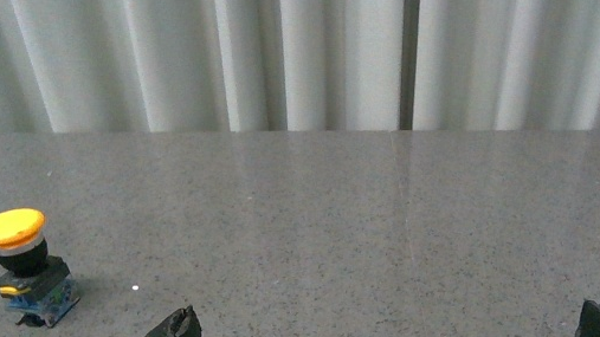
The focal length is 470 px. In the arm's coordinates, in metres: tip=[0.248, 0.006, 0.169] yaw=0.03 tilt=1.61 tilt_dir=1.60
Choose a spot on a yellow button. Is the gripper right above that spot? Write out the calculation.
Yellow button: pixel (11, 228)
Going straight down, the gripper lands: below the image
Offset right in the image ~ -0.218 m
Offset up in the image ~ 0.180 m
Image right, in the arm's axes = (cos(yaw), sin(yaw)) = (cos(0.03), sin(0.03)) = (1.000, 0.030)
Image up, in the arm's axes = (-sin(yaw), cos(yaw)) = (-0.030, 1.000)
Move = offset right * image right + offset up * image up = -0.218 * (1.000, 0.030) + 0.180 * (-0.030, 1.000) = (-0.223, 0.173) m
Goal = tip + move = (0.248, 0.006) + (-0.223, 0.173) = (0.025, 0.179) m
Length of the move = sqrt((-0.223)**2 + 0.173**2) = 0.282 m
Lined up (within 0.02 m)? 0.282 >= 0.02, so no
